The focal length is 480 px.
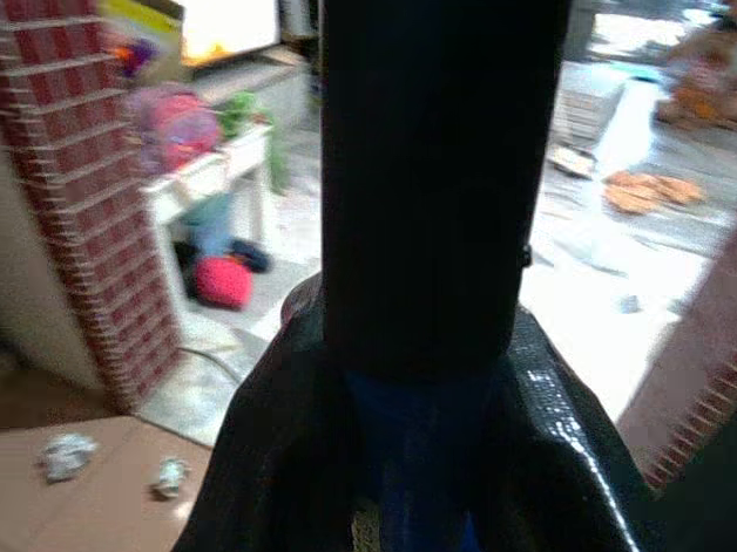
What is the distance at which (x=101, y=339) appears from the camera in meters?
0.84

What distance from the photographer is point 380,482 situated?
0.07m

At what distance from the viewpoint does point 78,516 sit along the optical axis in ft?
2.67

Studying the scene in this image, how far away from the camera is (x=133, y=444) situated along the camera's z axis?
90.3 centimetres

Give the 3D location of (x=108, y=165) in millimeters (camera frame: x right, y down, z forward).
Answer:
(-412, -175, 750)

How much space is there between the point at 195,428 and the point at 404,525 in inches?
38.22

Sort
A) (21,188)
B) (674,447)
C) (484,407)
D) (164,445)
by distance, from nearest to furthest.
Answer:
(484,407), (674,447), (21,188), (164,445)

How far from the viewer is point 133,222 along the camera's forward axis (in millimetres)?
832

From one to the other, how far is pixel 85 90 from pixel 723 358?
0.85 m

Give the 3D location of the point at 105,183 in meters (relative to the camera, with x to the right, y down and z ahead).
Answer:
(-0.419, -0.148, 0.753)

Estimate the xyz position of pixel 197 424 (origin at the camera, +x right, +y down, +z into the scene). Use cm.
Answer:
(-33.8, 29.5, 94.5)

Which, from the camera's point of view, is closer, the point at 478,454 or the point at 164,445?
the point at 478,454

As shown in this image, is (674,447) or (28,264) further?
(28,264)

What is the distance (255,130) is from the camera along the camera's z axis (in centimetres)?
116.6

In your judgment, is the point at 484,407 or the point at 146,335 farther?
the point at 146,335

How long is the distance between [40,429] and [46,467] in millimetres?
90

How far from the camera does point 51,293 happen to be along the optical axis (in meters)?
0.82

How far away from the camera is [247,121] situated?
1137 millimetres

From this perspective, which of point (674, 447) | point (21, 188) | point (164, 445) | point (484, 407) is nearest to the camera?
point (484, 407)

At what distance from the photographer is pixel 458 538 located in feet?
0.24

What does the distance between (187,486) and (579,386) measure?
0.94 metres

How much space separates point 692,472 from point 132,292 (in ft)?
2.88

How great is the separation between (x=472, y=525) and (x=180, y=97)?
1.09 metres
